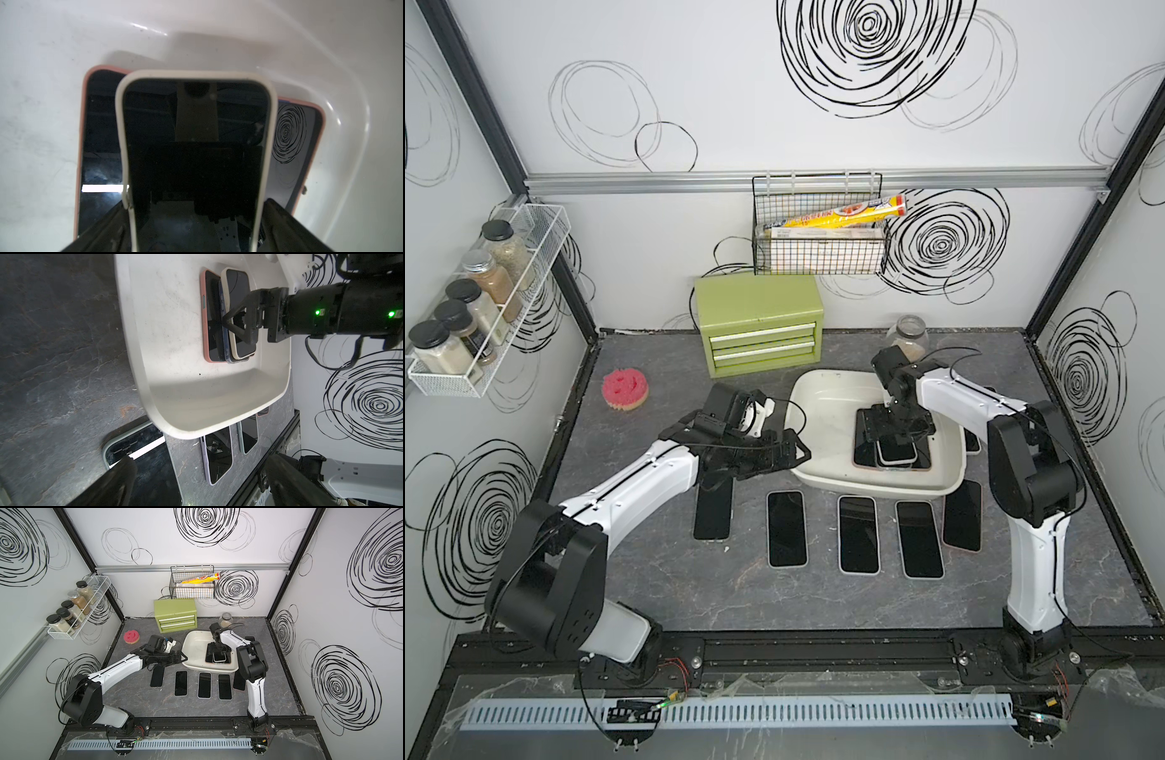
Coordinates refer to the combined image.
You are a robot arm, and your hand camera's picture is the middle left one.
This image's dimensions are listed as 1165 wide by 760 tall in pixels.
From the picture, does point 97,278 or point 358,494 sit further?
point 358,494

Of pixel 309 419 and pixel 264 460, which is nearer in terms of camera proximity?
pixel 264 460

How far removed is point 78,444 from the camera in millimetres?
147

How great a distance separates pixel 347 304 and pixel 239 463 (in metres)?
0.334

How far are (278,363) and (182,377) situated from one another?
0.250 m

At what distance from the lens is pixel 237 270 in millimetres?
265

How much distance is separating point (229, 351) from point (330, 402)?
1.855ft

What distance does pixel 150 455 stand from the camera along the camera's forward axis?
7.43 inches

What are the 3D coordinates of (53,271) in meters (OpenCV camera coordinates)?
(-0.136, -0.096, 0.131)

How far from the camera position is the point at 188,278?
22.9 centimetres

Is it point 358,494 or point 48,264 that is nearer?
point 48,264

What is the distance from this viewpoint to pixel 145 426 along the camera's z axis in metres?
0.183

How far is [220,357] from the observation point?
269mm

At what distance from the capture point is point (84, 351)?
147mm

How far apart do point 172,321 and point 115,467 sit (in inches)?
7.35

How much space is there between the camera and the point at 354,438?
53.6cm

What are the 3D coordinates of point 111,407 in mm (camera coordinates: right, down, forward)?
(-104, 29, 165)
